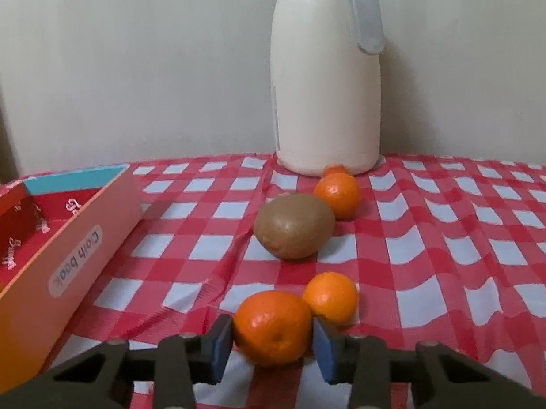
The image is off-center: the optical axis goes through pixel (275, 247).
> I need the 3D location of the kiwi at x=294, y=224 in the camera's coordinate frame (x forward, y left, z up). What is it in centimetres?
22.6, -1.6, 1.4
